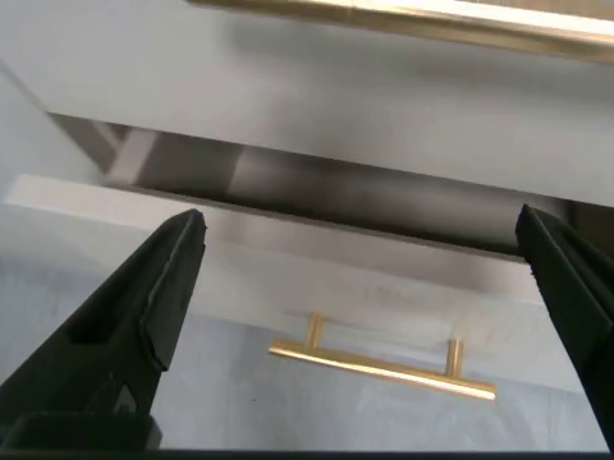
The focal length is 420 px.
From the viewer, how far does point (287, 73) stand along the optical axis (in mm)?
172

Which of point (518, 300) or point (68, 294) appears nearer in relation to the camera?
point (518, 300)

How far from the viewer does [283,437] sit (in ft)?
2.153

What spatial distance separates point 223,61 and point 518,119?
0.124 metres

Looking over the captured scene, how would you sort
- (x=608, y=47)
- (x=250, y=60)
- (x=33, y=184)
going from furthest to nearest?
(x=33, y=184) > (x=250, y=60) > (x=608, y=47)

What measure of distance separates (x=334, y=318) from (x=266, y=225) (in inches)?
4.63

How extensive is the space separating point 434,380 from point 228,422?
503mm

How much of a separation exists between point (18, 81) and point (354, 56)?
0.568ft

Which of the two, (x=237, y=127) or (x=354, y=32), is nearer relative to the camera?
(x=354, y=32)

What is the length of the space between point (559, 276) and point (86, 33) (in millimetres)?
194

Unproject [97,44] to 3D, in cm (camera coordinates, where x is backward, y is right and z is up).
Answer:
(-17.9, -8.7, 7.8)

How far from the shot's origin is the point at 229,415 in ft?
2.213

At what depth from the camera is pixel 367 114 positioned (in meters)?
0.185

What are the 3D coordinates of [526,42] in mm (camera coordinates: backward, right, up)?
(-124, 68, 58)

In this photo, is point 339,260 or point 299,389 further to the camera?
point 299,389

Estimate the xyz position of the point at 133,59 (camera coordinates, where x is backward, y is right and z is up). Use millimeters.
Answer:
(-184, -74, 74)

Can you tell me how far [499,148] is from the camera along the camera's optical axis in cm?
18.7

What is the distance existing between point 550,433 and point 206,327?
1.897ft

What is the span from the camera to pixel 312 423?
25.97 inches

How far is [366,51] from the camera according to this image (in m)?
0.152

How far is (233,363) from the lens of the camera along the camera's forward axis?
2.310ft

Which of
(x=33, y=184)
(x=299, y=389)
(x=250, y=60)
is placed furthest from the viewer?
(x=299, y=389)

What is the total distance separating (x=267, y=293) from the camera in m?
0.274
